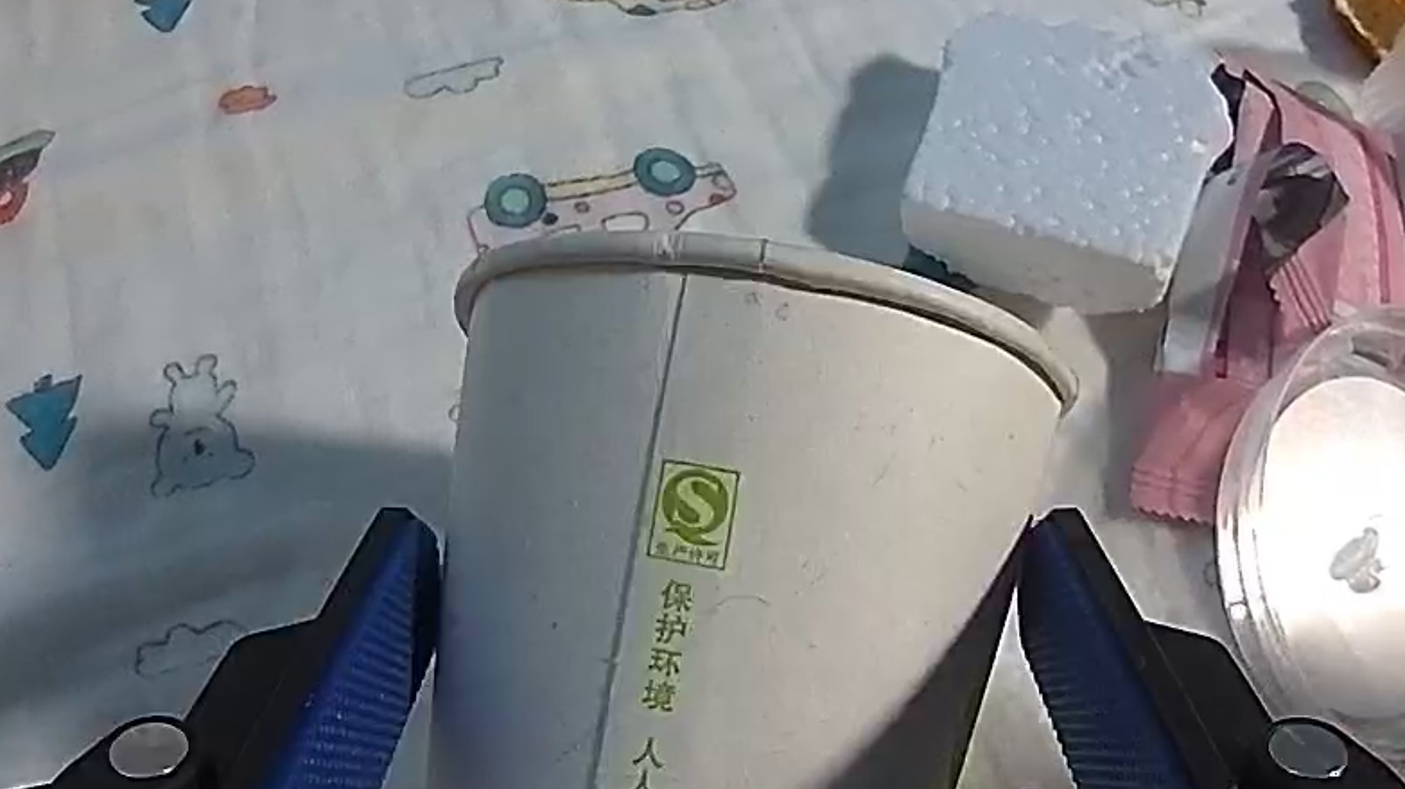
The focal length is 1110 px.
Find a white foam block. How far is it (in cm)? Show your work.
Pixel: (1057, 165)
Edge pixels: (928, 118), (1199, 199)
Size in the image = √((1199 − 928)² + (199 − 118)²) = 283 px
Real size ≈ 5.9 cm
Depth = focal length × real size ÷ size in the image = 1110 × 5.9 ÷ 283 = 23.1 cm
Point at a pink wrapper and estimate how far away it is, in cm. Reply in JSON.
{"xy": [1282, 273], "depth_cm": 20.4}
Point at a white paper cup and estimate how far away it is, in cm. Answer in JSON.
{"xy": [725, 667], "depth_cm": 9.2}
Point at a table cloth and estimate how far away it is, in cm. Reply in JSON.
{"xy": [8, 165], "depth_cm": 20.7}
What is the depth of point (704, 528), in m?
0.10
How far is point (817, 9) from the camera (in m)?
0.27
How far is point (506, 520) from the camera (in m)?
0.10
